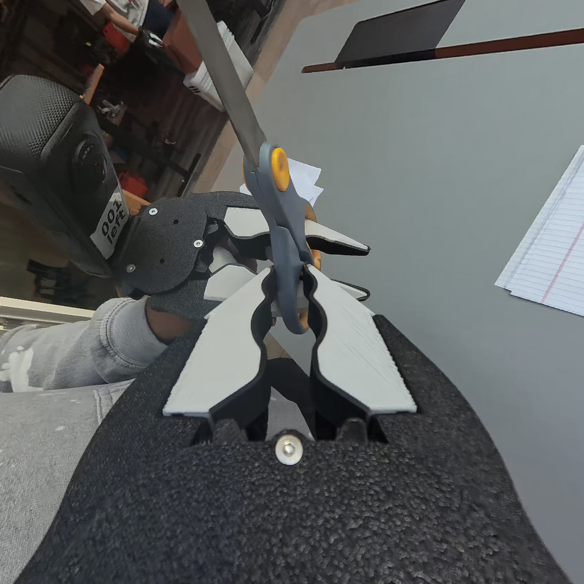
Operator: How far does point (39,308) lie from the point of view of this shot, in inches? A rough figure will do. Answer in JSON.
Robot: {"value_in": 90}
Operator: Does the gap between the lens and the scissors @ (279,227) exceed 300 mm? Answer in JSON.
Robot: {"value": false}
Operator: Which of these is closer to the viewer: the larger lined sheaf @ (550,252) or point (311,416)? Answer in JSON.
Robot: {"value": "larger lined sheaf @ (550,252)"}
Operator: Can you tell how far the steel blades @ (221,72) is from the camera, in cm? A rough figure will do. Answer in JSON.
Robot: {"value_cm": 8}
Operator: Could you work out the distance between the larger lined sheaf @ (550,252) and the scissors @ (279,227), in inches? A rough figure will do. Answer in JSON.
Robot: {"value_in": 13}
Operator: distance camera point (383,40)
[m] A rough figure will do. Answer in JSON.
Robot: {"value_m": 0.51}
